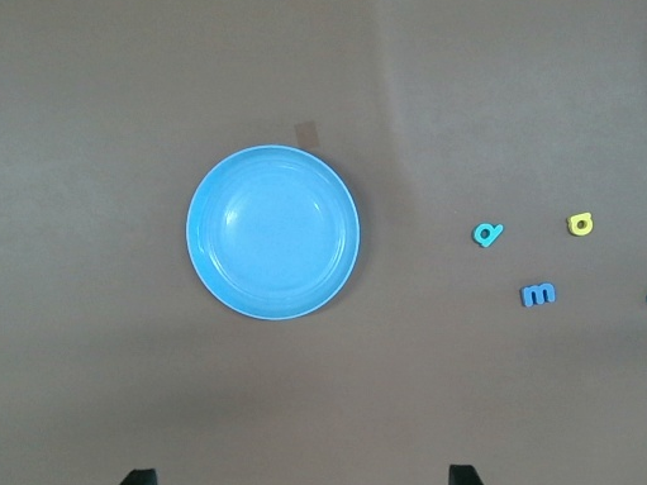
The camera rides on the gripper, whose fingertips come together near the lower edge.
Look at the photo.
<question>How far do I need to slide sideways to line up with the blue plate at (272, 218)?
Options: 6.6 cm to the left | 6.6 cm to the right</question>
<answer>6.6 cm to the left</answer>
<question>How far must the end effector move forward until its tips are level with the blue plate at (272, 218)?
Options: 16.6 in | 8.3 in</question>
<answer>16.6 in</answer>
